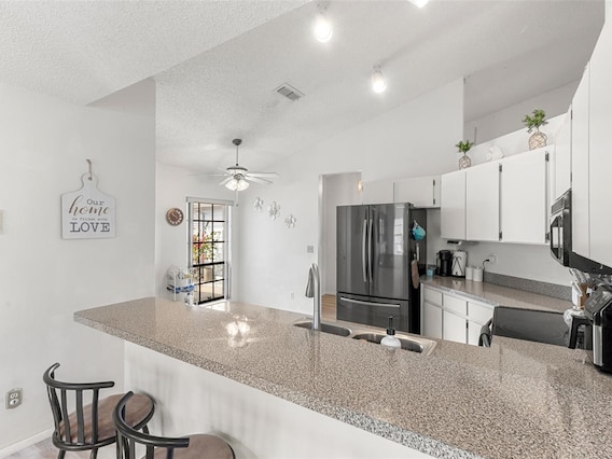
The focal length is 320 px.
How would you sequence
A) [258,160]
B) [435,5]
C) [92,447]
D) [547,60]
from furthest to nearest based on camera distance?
1. [258,160]
2. [547,60]
3. [435,5]
4. [92,447]

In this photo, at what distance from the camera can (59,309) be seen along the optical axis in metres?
2.28

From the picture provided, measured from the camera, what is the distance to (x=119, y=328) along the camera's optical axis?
51.3 inches

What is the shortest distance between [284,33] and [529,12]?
205cm

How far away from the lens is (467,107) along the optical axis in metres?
4.30

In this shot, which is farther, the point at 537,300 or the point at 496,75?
the point at 496,75

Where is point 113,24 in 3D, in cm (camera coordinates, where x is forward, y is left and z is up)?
(160, 93, 100)

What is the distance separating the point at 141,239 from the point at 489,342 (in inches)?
103

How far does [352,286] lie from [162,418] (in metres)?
2.60

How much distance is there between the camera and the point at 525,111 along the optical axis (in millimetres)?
4067

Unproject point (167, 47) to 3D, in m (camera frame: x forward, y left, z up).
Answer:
(1.75, 0.74, 0.97)

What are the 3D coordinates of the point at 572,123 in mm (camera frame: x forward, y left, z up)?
(1298, -1120, 445)

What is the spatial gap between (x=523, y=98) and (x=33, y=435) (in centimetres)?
580

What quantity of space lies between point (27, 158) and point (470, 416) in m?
2.74

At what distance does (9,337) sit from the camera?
207 cm

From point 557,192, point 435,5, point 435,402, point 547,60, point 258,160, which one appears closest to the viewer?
point 435,402

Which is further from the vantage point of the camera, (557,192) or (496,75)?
(496,75)

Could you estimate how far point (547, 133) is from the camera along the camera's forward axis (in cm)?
256

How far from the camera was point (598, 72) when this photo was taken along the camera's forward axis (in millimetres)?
920

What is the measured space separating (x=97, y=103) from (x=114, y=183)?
60cm

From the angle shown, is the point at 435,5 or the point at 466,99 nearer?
the point at 435,5

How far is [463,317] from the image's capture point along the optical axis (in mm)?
2852

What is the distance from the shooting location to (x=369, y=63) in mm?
3189
